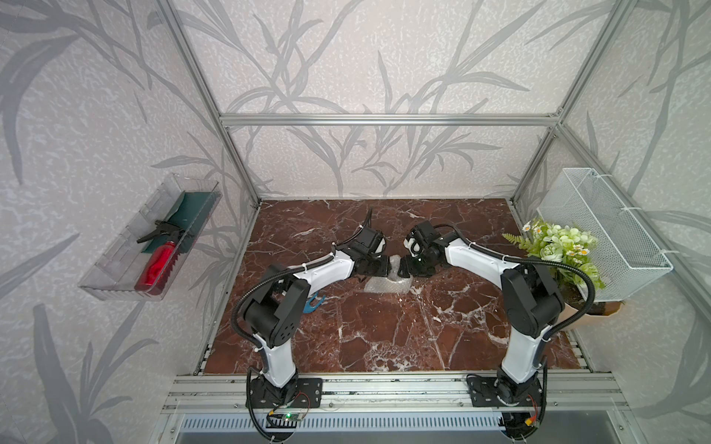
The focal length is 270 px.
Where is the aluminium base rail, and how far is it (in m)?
(219, 393), 0.765 m
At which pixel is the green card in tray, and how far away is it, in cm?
(200, 207), 70.0 cm
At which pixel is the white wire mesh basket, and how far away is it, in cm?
(626, 263), 59.9 cm
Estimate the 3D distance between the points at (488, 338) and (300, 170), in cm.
93.8
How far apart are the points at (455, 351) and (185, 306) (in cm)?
82.6
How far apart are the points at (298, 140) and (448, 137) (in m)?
0.577
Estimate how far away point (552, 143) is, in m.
1.014
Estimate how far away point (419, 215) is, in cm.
117.4
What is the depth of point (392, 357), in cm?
81.5
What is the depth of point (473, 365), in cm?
79.8
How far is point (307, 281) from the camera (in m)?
0.518
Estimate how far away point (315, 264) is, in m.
0.581
